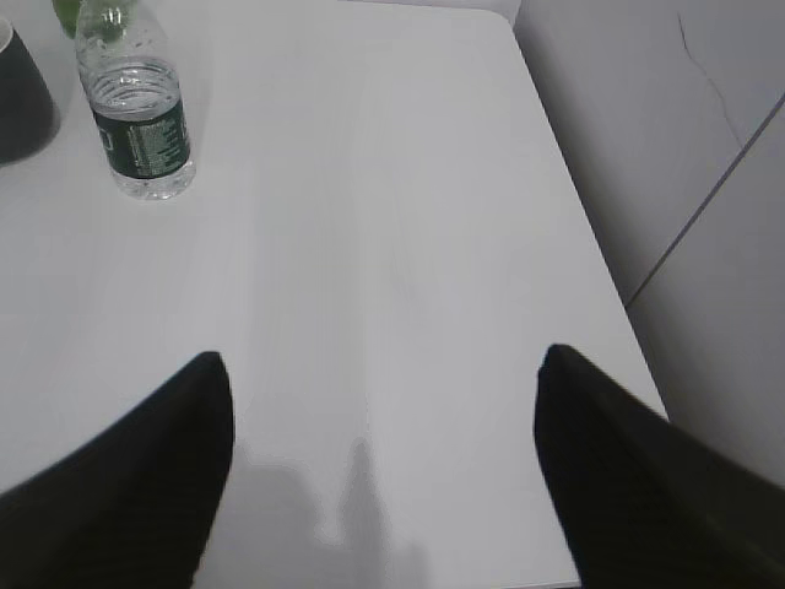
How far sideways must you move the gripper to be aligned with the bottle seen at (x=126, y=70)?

Close to 15.3 centimetres left.

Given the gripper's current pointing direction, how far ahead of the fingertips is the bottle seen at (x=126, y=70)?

It's 28.8 centimetres.

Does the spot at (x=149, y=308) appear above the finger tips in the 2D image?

Yes.

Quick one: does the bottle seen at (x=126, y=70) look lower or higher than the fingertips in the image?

In the image, the bottle seen at (x=126, y=70) appears higher than the fingertips.

